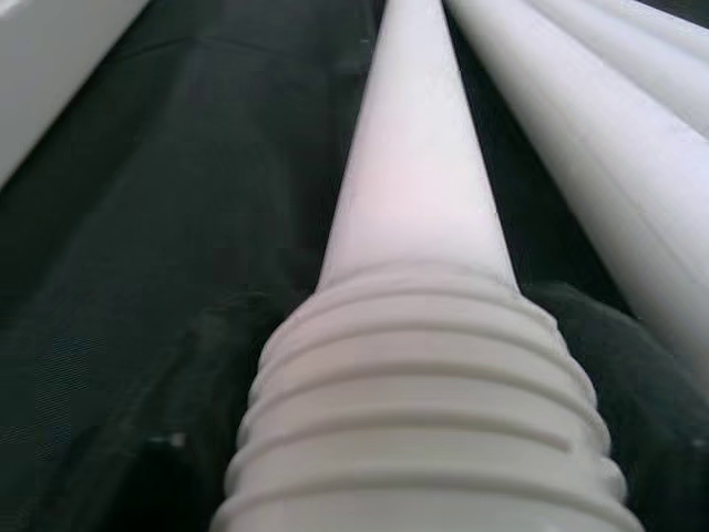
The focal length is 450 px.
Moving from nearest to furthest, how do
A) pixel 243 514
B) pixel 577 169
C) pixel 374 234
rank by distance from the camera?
pixel 243 514, pixel 374 234, pixel 577 169

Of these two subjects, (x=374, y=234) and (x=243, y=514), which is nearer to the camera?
(x=243, y=514)

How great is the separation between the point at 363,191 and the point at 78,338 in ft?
0.27

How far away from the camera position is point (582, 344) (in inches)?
2.65

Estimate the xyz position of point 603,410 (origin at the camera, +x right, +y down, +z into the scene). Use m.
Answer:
(0.035, 0.021, 0.062)

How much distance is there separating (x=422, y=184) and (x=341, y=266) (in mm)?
24

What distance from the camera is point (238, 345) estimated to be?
68 mm

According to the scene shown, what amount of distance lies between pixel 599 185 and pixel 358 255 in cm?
6.9

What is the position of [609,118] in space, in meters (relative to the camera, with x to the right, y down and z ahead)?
(0.065, -0.036, 0.113)

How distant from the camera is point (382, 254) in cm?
7.4

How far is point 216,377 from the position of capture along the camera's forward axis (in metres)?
0.06

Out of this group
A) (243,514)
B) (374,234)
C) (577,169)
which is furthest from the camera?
(577,169)

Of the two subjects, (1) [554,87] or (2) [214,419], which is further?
(1) [554,87]

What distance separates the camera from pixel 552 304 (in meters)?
0.08

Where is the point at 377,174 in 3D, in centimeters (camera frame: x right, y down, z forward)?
(0.5, -1.7, 9.2)

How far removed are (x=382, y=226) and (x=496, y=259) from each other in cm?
2.0

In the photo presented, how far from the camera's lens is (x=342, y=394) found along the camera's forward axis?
0.06 m

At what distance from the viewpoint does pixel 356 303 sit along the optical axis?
6.3cm

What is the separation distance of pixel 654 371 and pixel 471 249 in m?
0.03

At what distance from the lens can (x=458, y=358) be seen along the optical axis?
58mm

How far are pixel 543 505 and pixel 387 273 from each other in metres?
0.04

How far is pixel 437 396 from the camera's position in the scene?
0.06m

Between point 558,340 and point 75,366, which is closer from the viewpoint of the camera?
point 558,340
